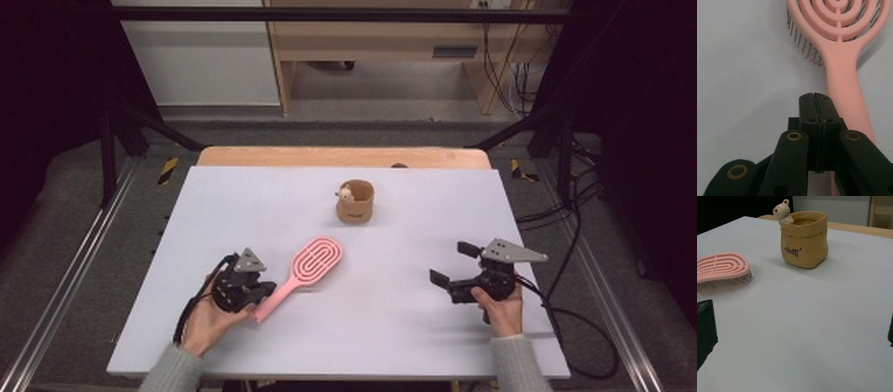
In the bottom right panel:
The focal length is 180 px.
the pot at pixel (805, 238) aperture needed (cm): 7
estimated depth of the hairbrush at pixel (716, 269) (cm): 30
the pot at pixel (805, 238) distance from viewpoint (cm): 27
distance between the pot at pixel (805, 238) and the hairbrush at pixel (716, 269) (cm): 15
